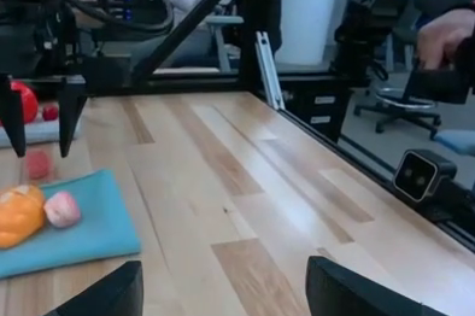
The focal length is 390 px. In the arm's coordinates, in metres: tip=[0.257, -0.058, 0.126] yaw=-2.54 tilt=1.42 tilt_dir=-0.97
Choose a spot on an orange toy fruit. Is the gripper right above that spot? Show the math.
Orange toy fruit: pixel (16, 211)
Where the gripper would land: below the image
Gap right in the image ≈ -0.146 m
Gap up in the image ≈ 0.187 m
Image right, in the arm's axes = (cos(yaw), sin(yaw)) = (cos(-2.54), sin(-2.54)) = (-0.824, -0.566)
Image up, in the arm's axes = (-sin(yaw), cos(yaw)) = (0.566, -0.824)
Move = gap right · image right + gap up · image up = -0.146 · (-0.824, -0.566) + 0.187 · (0.566, -0.824) = (0.226, -0.071) m
Goal = tip + move = (0.257, -0.058) + (0.226, -0.071) = (0.483, -0.129) m
Length of the move = √(0.226² + (-0.071)²) = 0.237 m
Lined up (within 0.02 m)? 0.237 ≥ 0.02, so no
